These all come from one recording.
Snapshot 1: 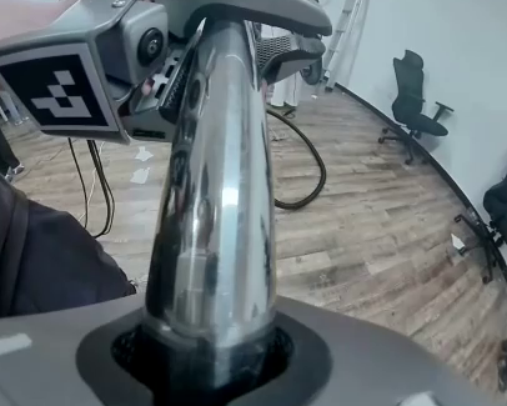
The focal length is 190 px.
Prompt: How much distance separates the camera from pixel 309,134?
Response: Approx. 185.7 cm

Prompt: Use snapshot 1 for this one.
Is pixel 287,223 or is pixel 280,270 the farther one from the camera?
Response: Pixel 287,223

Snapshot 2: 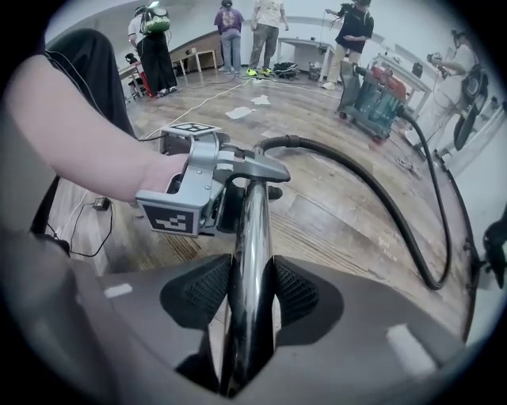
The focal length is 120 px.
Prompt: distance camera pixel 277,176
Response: Approx. 15.6 cm

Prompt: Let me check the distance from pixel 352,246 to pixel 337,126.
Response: Approx. 72.4 cm

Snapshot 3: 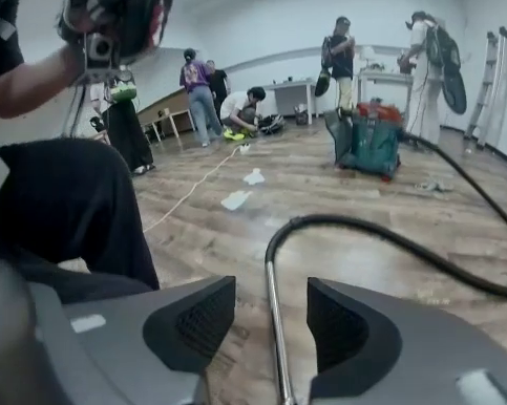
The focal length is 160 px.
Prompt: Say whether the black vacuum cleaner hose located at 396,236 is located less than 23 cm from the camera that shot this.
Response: No

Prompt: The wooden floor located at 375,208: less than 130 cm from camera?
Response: Yes

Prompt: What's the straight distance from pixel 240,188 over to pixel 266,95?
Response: Approx. 312.5 cm

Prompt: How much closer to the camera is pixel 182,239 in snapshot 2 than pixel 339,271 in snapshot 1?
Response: 67.5 cm

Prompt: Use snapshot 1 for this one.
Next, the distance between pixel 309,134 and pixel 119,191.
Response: Approx. 177.2 cm

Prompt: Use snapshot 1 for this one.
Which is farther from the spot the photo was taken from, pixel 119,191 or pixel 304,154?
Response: Pixel 304,154

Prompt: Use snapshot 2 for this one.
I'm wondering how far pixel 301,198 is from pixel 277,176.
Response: Approx. 24.9 cm

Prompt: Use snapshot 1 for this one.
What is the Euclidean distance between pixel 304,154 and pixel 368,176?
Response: Approx. 59.1 cm

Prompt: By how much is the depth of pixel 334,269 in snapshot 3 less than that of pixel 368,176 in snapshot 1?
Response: 111.9 cm

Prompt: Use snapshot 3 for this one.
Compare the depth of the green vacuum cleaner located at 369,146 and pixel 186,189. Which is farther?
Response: Pixel 186,189

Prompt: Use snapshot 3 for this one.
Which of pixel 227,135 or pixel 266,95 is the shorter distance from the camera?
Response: Pixel 227,135

